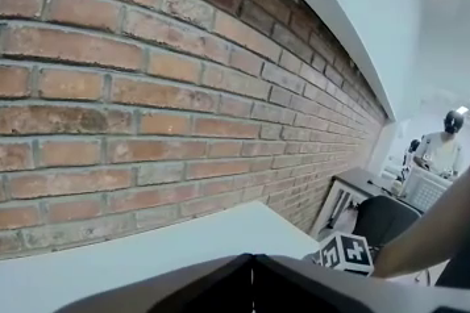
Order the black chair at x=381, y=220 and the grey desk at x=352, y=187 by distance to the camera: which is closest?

The black chair.

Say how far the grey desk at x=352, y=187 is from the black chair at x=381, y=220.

312 millimetres.

